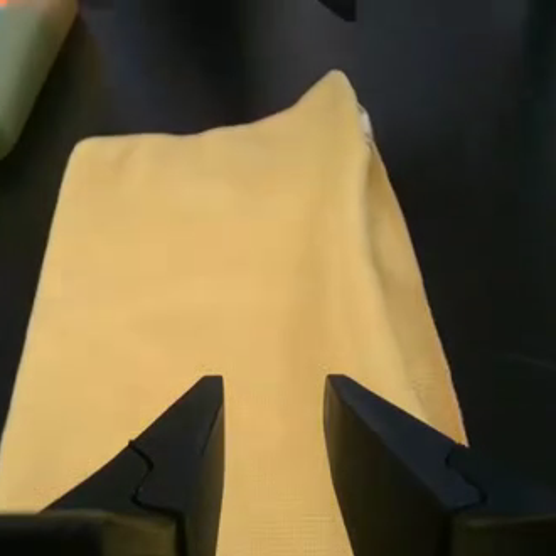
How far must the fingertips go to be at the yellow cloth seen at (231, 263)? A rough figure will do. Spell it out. seventeen centimetres
